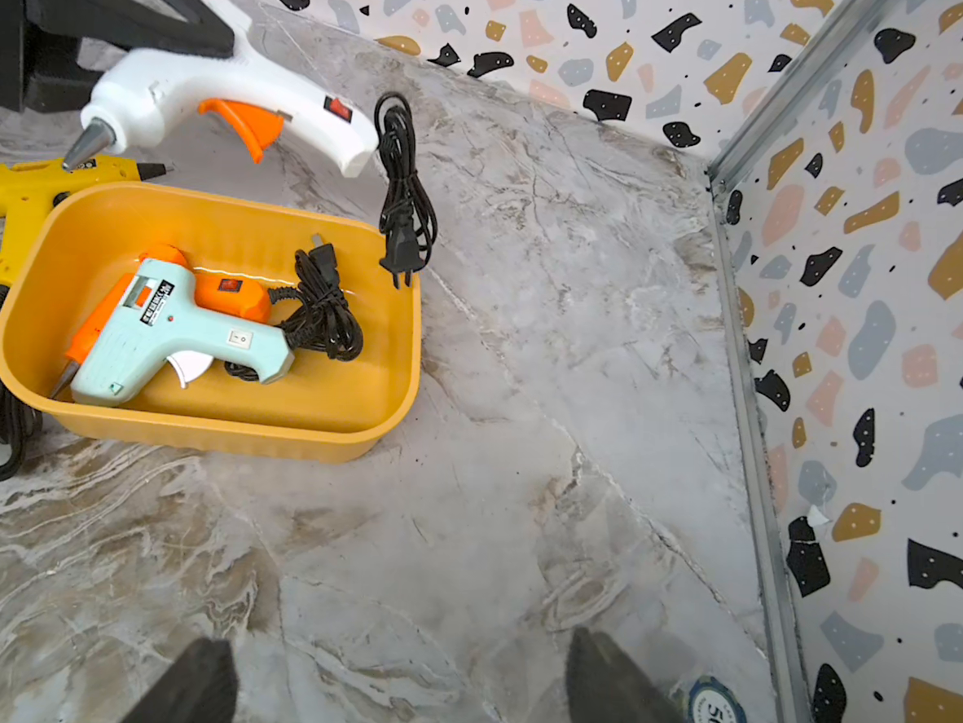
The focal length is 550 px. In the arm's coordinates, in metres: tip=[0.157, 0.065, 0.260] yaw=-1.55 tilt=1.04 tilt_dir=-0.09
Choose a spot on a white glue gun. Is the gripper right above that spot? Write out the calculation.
White glue gun: at (157, 85)
Going straight down, the gripper lands at: (323, 703)
Offset right in the image ≈ -0.098 m
Offset up in the image ≈ 0.200 m
Image right, in the arm's axes = (cos(yaw), sin(yaw)) = (cos(-1.55), sin(-1.55)) = (0.021, -1.000)
Image up, in the arm's axes = (-sin(yaw), cos(yaw)) = (1.000, 0.021)
Move = offset right × image right + offset up × image up = -0.098 × (0.021, -1.000) + 0.200 × (1.000, 0.021) = (0.198, 0.102) m
Target = tip + move = (0.157, 0.065) + (0.198, 0.102) = (0.355, 0.167) m
Length of the move = √(0.198² + 0.102²) = 0.223 m
Lined up (within 0.02 m)? 0.223 ≥ 0.02, so no
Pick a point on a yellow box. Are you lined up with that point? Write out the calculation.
Yellow box: at (369, 395)
Going straight down, the gripper lands at: (323, 703)
Offset right in the image ≈ 0.018 m
Offset up in the image ≈ 0.181 m
Image right, in the arm's axes = (cos(yaw), sin(yaw)) = (cos(-1.55), sin(-1.55)) = (0.021, -1.000)
Image up, in the arm's axes = (-sin(yaw), cos(yaw)) = (1.000, 0.021)
Move = offset right × image right + offset up × image up = 0.018 × (0.021, -1.000) + 0.181 × (1.000, 0.021) = (0.181, -0.014) m
Target = tip + move = (0.157, 0.065) + (0.181, -0.014) = (0.338, 0.051) m
Length of the move = √(0.181² + (-0.014)²) = 0.182 m
Lined up (within 0.02 m)? 0.182 ≥ 0.02, so no
